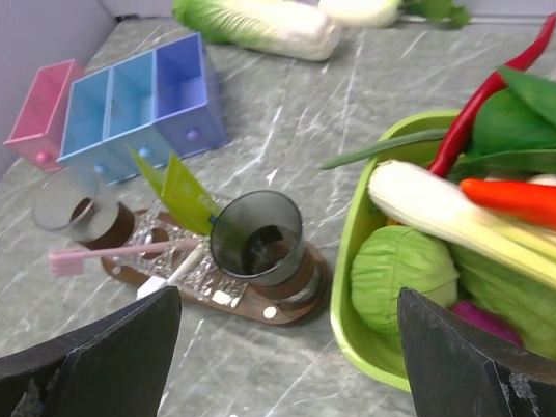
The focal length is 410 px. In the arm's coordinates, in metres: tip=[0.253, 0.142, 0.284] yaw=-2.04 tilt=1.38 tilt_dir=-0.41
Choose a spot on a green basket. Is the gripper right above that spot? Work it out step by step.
Green basket: at (363, 346)
Spot straight below the gripper: (383, 400)
Offset right in the picture ≈ -0.009 m
Offset up in the picture ≈ 0.039 m
Picture right, in the arm's axes = (cos(yaw), sin(yaw)) = (cos(-2.04), sin(-2.04)) = (-0.452, -0.892)
Picture up, in the arm's axes = (-sin(yaw), cos(yaw)) = (0.892, -0.452)
Move = offset right × picture right + offset up × picture up = -0.009 × (-0.452, -0.892) + 0.039 × (0.892, -0.452) = (0.039, -0.010) m
Target = tip + move = (0.253, 0.142) + (0.039, -0.010) = (0.292, 0.132) m
Distance to move = √(0.039² + (-0.010)²) = 0.040 m
Lined up (within 0.02 m)? 0.040 ≥ 0.02, so no
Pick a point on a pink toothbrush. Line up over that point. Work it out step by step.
Pink toothbrush: at (66, 263)
Spot straight below the gripper: (383, 400)
Offset right in the picture ≈ -0.254 m
Offset up in the picture ≈ 0.103 m
Picture right, in the arm's axes = (cos(yaw), sin(yaw)) = (cos(-2.04), sin(-2.04)) = (-0.452, -0.892)
Picture up, in the arm's axes = (-sin(yaw), cos(yaw)) = (0.892, -0.452)
Move = offset right × picture right + offset up × picture up = -0.254 × (-0.452, -0.892) + 0.103 × (0.892, -0.452) = (0.207, 0.180) m
Target = tip + move = (0.253, 0.142) + (0.207, 0.180) = (0.460, 0.322) m
Distance to move = √(0.207² + 0.180²) = 0.274 m
Lined up before the move (within 0.02 m)? 0.274 ≥ 0.02, so no
